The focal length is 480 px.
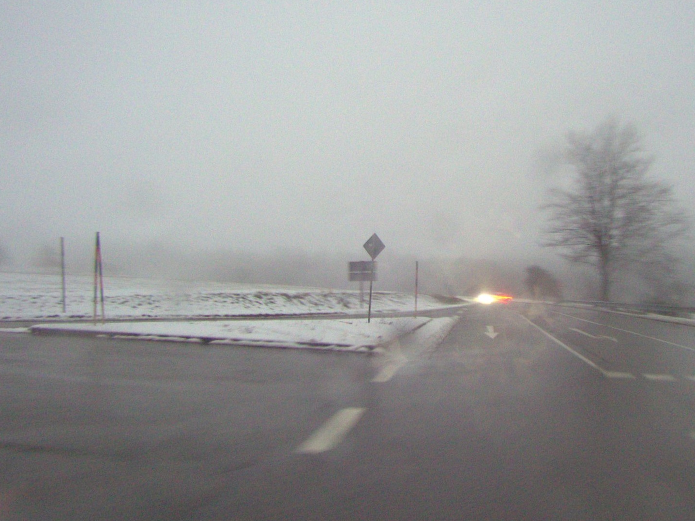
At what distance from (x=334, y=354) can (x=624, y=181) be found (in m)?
36.4

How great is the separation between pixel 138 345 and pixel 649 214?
38474 millimetres

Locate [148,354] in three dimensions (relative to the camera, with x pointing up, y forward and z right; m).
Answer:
(-1.71, 9.35, -3.71)

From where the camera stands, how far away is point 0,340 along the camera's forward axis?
11.1 metres

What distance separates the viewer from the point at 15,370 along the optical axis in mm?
7737

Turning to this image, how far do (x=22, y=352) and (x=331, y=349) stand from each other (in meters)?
5.63

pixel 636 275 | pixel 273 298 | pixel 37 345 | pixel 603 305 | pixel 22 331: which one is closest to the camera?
pixel 37 345

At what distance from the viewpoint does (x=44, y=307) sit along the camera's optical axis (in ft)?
68.1

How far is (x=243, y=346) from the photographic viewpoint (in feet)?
35.4

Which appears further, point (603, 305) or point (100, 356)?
point (603, 305)

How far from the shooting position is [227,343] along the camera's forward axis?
11.0 meters

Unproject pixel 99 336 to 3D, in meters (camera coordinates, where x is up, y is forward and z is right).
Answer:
(-1.73, 11.85, -5.80)

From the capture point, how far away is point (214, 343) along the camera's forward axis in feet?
36.3

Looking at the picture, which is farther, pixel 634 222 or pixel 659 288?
pixel 634 222

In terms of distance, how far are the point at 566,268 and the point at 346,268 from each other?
35498 millimetres

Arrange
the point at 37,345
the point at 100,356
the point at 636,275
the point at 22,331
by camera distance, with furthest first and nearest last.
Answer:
the point at 636,275 → the point at 22,331 → the point at 37,345 → the point at 100,356

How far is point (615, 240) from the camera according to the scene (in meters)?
37.7

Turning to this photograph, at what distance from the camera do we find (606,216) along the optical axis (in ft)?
115

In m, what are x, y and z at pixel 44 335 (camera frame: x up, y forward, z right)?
(-1.73, 12.10, -7.16)

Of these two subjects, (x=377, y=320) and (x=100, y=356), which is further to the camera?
(x=377, y=320)

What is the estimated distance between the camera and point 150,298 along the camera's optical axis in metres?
23.1

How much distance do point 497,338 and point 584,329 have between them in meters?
4.89

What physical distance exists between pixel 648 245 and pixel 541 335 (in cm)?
3241
